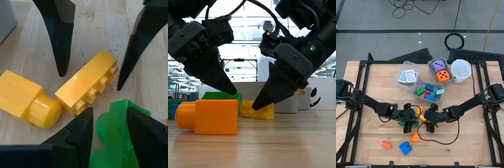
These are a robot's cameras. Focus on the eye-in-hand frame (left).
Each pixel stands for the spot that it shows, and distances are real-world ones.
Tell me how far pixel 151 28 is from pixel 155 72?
8.3 centimetres

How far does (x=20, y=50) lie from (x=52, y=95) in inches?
2.92

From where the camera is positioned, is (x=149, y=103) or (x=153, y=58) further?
(x=153, y=58)

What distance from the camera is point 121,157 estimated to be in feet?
0.32

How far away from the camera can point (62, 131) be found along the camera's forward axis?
70 mm

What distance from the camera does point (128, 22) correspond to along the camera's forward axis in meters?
0.21

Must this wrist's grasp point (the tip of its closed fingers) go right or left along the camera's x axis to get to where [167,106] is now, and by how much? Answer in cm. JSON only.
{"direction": "right", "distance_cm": 7.3}

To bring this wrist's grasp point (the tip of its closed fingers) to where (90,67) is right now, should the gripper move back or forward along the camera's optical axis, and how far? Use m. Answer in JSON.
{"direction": "forward", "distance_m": 0.031}

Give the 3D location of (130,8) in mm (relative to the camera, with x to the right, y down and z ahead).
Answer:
(71, -116, 227)

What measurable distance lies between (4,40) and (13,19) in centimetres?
2.9

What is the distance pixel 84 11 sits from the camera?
22.3 centimetres

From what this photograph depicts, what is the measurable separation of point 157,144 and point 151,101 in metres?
0.11

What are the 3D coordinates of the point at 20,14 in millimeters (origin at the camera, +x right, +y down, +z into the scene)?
(-89, -98, 219)

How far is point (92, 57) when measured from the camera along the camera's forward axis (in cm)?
18.6

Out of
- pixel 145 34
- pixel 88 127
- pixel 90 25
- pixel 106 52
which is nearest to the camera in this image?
pixel 88 127

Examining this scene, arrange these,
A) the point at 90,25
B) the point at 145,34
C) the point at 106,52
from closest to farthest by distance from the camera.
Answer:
the point at 145,34
the point at 106,52
the point at 90,25

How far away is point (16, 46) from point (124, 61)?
0.14 m

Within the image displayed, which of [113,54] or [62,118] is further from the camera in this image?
[113,54]

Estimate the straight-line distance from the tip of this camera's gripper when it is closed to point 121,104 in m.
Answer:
0.01

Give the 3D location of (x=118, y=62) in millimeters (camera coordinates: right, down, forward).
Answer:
(42, -26, 182)

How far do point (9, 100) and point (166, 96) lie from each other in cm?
15.7

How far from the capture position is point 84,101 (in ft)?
0.46

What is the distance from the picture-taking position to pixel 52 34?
0.13 m

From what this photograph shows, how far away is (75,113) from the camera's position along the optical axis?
14.0 cm

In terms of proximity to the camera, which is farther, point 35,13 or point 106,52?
point 35,13

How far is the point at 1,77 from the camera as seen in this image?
13.8 centimetres

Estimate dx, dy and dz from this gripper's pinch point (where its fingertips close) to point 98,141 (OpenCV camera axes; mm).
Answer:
(-5, 34, 33)
